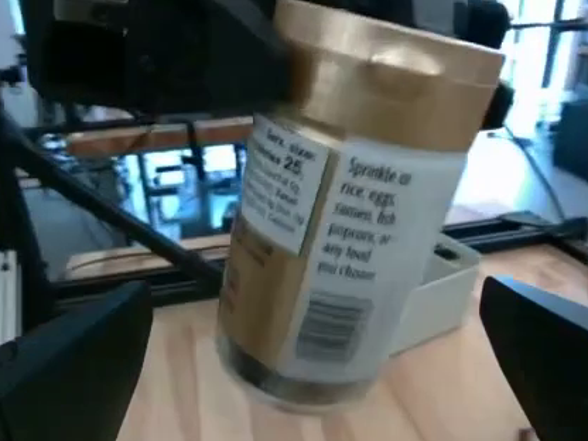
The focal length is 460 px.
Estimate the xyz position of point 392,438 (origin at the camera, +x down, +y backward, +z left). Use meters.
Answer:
(0.188, -0.393, -0.084)

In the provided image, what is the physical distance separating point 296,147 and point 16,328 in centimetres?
50.5

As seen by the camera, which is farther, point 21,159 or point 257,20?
point 21,159

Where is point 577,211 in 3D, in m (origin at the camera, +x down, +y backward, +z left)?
(-0.054, -2.738, -1.676)

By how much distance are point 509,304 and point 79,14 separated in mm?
155

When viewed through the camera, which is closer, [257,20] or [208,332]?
[257,20]

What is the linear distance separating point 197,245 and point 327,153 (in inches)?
24.31

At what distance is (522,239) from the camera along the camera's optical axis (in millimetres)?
690

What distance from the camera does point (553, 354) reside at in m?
0.089

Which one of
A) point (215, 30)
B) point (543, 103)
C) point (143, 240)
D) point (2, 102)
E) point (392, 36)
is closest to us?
point (392, 36)

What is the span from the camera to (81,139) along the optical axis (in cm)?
145.5

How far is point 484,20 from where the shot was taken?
199 millimetres

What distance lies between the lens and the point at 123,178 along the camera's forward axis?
5.479 feet

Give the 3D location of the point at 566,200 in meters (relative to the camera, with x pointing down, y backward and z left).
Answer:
(-0.128, -2.897, -1.702)

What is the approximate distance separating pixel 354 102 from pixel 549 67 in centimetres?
447.3

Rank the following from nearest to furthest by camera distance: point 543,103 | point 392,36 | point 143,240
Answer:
point 392,36
point 143,240
point 543,103

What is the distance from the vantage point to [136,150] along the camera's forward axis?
149.5 cm

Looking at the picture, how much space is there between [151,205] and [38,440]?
268.3cm

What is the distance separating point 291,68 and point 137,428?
404 millimetres

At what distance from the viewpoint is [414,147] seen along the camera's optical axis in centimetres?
10.9

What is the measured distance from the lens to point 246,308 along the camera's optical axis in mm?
133

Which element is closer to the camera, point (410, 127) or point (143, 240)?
point (410, 127)

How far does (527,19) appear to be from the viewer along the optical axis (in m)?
3.896
